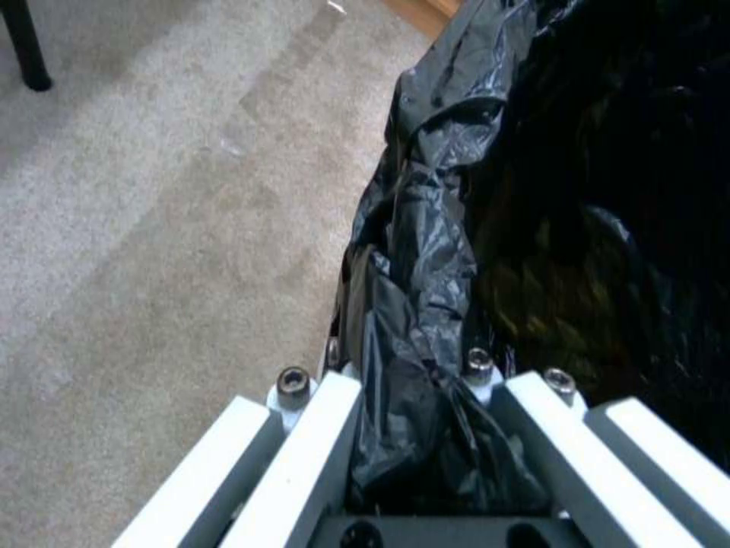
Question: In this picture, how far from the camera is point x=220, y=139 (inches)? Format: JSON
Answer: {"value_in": 20.9}

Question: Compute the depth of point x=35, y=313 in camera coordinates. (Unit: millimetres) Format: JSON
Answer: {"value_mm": 360}

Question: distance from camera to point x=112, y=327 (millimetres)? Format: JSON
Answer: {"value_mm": 380}

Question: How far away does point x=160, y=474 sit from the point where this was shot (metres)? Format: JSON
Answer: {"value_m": 0.345}

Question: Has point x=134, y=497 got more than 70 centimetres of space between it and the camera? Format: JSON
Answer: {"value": false}

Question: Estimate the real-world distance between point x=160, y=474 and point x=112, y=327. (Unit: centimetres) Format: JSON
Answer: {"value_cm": 12.6}

